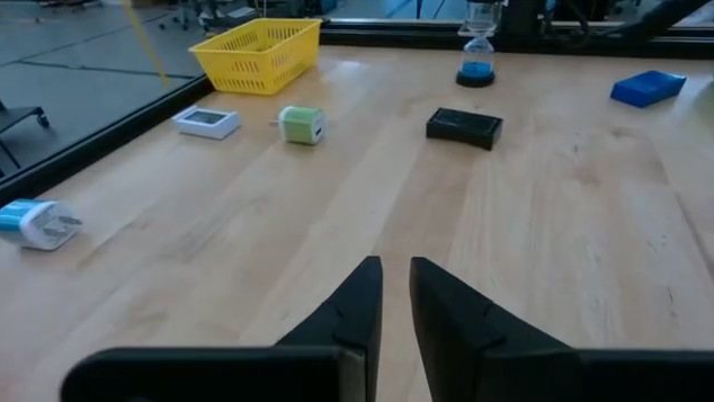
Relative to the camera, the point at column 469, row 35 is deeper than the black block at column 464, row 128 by 20.0cm.
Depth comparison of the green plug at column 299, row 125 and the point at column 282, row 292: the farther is the green plug at column 299, row 125.
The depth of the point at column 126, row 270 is 23.8cm.
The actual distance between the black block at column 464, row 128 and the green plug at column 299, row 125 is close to 14.9cm.
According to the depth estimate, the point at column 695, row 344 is 16.9cm from the camera.
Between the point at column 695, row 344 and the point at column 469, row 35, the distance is 46.4cm.
